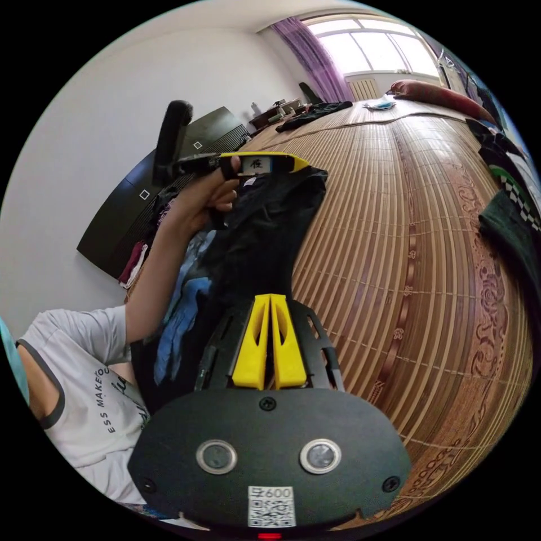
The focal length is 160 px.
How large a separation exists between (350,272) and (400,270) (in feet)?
0.296

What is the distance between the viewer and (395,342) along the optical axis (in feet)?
0.570

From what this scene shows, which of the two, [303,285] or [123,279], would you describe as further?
[123,279]

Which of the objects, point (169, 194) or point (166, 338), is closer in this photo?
point (166, 338)

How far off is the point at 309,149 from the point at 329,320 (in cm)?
81.5

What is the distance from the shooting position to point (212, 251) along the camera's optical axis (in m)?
0.581

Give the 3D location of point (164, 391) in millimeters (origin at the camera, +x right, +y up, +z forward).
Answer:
(-348, -383, 392)

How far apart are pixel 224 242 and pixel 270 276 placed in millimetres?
293

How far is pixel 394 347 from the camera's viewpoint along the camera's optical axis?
171 millimetres

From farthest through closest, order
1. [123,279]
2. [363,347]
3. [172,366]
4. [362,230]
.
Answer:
[123,279]
[172,366]
[362,230]
[363,347]

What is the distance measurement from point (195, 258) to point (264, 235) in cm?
34.8

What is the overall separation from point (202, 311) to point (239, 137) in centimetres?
328.9

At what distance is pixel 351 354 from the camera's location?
0.206 metres

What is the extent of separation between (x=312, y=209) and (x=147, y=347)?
2.757 ft

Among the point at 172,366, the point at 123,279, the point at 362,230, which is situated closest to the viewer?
the point at 362,230

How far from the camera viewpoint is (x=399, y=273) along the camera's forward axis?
0.213 m

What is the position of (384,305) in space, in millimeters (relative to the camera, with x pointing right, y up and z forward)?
(184, -42, 210)

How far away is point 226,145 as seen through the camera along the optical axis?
2.163m

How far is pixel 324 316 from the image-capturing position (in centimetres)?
25.9

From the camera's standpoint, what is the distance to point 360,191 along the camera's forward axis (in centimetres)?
33.9

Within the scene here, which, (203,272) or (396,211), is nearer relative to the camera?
(396,211)

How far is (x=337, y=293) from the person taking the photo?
0.264m

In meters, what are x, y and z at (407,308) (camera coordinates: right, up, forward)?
(0.210, -0.045, 0.181)
